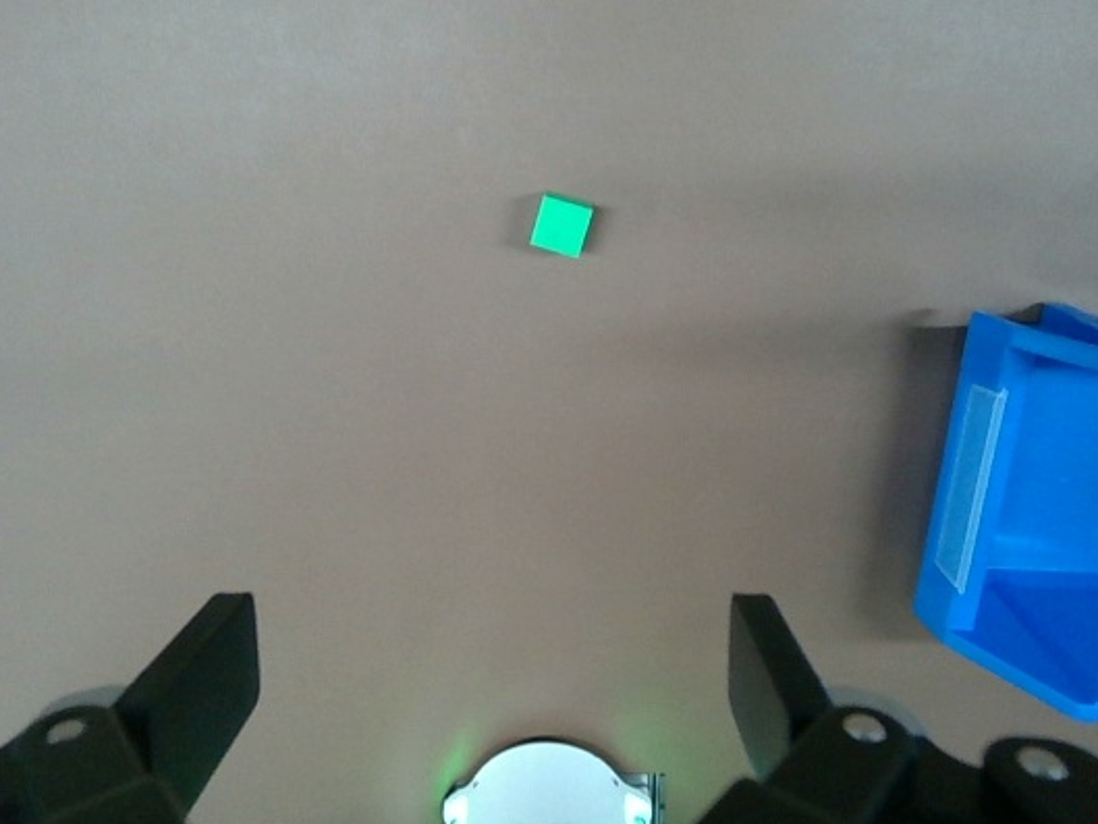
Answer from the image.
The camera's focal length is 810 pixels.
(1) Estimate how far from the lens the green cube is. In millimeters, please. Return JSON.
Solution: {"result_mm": 549}
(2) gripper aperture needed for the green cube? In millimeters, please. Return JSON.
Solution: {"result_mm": 37}
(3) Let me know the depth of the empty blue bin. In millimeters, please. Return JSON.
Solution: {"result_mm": 614}
